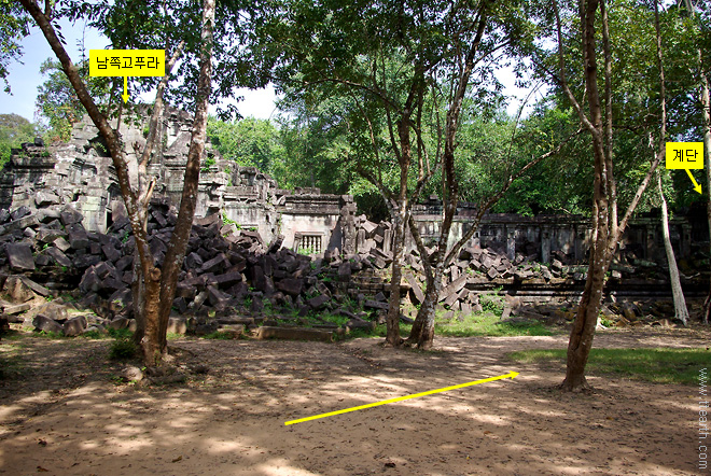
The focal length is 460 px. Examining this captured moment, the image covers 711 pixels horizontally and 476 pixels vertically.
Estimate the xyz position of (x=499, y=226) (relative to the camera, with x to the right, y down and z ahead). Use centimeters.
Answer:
(650, -51, 2094)

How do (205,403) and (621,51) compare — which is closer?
(205,403)

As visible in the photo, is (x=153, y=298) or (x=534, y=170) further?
(x=534, y=170)

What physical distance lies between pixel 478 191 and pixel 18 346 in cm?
2368

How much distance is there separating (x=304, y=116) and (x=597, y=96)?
86.4ft

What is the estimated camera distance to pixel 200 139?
21.4 ft

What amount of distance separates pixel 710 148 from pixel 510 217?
27.4 ft

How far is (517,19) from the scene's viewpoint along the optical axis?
26.0 feet

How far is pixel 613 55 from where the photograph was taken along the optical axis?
9.02 m

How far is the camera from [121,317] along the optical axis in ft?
30.4

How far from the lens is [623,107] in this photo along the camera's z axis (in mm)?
9250

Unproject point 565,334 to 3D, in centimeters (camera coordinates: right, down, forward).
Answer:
(584, 269, 1291)

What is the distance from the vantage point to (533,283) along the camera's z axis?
57.4 feet

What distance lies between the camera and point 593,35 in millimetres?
5512

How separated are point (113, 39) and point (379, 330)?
27.0 ft

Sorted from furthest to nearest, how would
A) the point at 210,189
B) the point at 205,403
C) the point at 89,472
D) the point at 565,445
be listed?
the point at 210,189, the point at 205,403, the point at 565,445, the point at 89,472

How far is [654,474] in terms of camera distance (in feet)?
11.1

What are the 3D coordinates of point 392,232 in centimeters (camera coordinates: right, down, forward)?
(149, -24, 1862)

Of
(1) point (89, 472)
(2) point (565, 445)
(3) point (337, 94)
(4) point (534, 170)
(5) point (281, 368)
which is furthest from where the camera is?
(4) point (534, 170)

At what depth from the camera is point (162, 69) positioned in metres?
6.81

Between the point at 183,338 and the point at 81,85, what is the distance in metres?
5.36

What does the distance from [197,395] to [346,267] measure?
9.29 metres

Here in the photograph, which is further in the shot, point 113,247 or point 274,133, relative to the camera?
point 274,133
